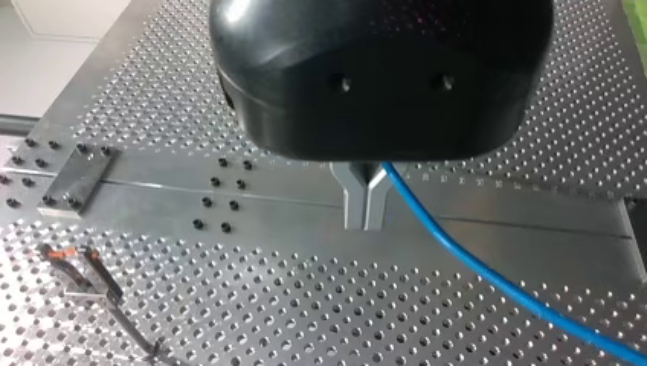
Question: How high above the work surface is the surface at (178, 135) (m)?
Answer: 0.00

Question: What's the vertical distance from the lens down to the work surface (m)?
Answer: 0.40

